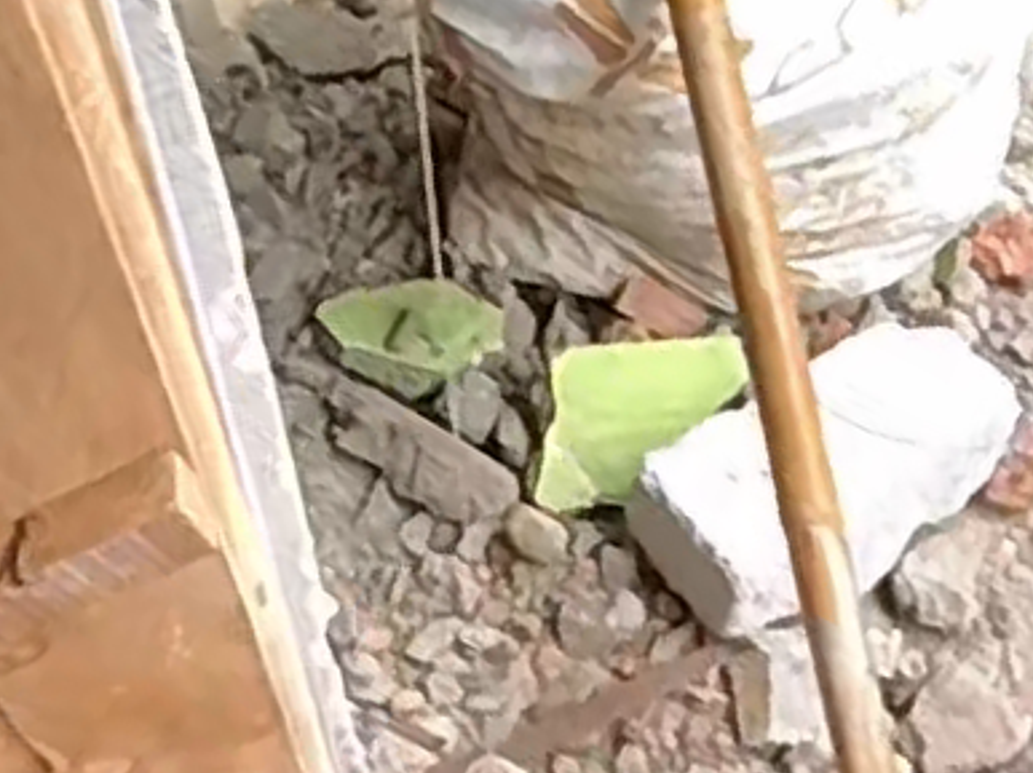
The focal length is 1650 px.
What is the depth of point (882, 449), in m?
0.833
